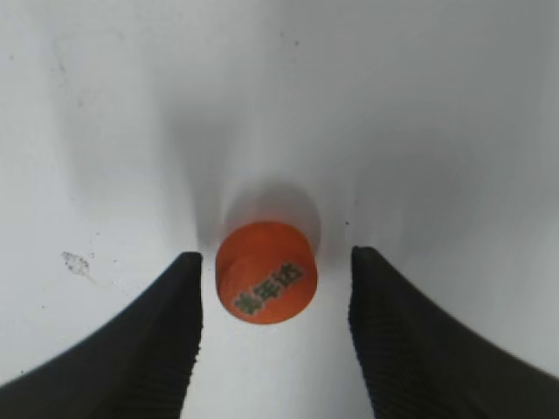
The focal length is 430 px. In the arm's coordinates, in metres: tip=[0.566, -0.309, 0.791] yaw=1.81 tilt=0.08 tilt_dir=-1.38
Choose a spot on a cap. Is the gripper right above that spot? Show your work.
Cap: pixel (266, 283)
Spot straight below the gripper: (277, 283)
Error right in the picture ≈ -0.002 m
Error up in the picture ≈ 0.005 m
Picture right, in the arm's axes = (cos(yaw), sin(yaw)) = (cos(1.81), sin(1.81)) = (-0.237, 0.972)
Picture up, in the arm's axes = (-sin(yaw), cos(yaw)) = (-0.972, -0.237)
Move = error right × picture right + error up × picture up = -0.002 × (-0.237, 0.972) + 0.005 × (-0.972, -0.237) = (-0.004, -0.003) m
New position = tip + move = (0.566, -0.309) + (-0.004, -0.003) = (0.562, -0.312) m
Length of the move = √((-0.004)² + (-0.003)²) = 0.005 m
Lined up (within 0.02 m)? 0.005 < 0.02, so yes
